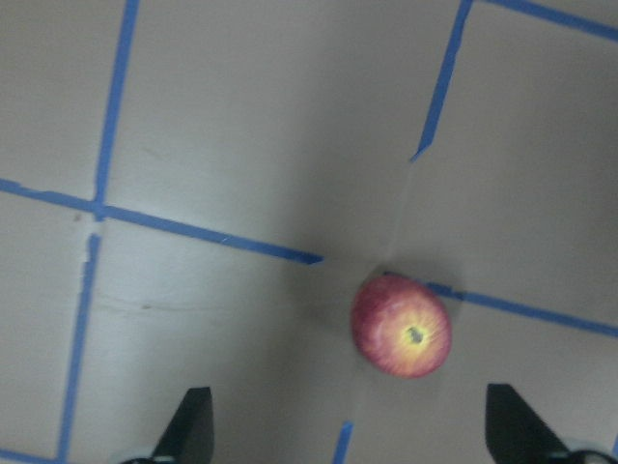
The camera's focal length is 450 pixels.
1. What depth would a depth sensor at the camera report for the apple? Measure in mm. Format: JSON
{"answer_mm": 318}
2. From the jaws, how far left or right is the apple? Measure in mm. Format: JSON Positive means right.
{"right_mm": 49}
